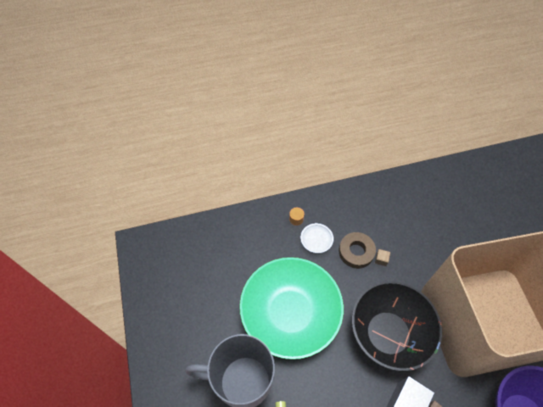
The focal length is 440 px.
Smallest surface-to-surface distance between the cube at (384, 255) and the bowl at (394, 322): 0.060 meters
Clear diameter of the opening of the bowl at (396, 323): 0.141 meters
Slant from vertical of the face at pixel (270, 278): 49 deg
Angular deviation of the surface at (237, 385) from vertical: 90 deg
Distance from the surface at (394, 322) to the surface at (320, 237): 0.209 meters
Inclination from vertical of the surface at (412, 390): 90 deg
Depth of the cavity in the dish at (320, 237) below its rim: 0.009 meters
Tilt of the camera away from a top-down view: 31 deg
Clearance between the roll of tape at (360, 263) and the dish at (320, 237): 0.015 meters
